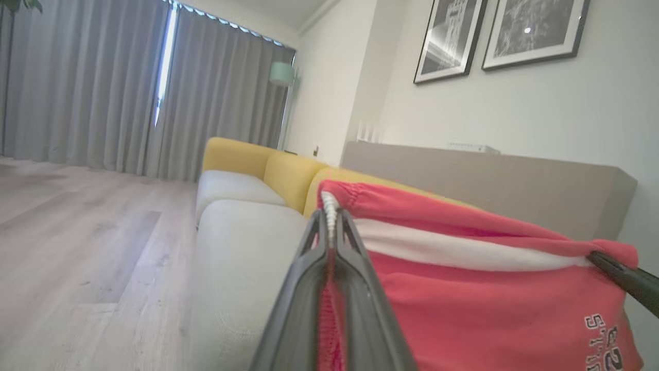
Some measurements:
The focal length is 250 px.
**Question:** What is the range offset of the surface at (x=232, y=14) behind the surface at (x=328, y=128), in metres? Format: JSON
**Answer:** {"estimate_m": 0.79}

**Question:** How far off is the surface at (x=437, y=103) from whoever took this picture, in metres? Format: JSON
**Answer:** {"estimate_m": 1.59}

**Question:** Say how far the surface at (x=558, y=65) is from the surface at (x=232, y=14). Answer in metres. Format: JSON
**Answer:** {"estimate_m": 3.41}

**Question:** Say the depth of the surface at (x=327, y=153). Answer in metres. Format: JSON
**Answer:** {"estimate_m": 2.19}

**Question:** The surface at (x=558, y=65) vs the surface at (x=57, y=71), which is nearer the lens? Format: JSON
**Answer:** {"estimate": "surface at (x=558, y=65)"}

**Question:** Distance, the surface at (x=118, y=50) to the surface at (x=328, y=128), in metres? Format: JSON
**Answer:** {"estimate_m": 2.55}

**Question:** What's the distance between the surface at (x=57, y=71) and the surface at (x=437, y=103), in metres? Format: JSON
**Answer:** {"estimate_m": 3.70}

